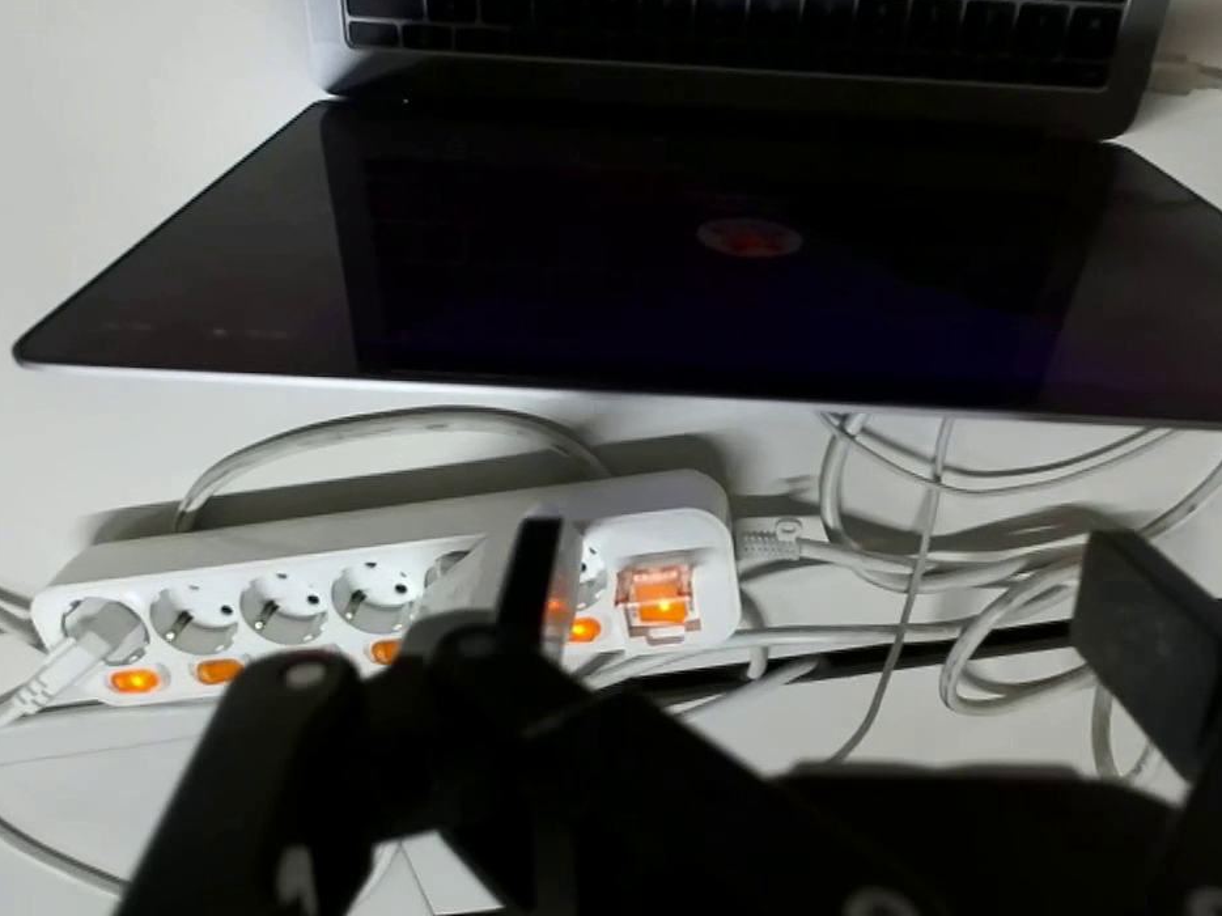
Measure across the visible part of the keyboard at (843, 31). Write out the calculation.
Real size ≈ 27.5 cm
Edge pixels: (347, 31), (1119, 31)
Size in the image = 1119 - 347 = 772 px
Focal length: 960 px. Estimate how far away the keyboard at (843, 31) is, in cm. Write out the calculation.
Distance from the camera = focal length · real size / size in the image = 960 · 27.5 / 772 = 34.2 cm
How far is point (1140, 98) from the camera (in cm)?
35.1
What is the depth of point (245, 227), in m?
0.244
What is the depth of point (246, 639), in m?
0.436
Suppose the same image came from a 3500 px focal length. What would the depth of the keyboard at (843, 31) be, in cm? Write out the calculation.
Distance from the camera = focal length · real size / size in the image = 3500 · 27.5 / 772 = 124.7 cm
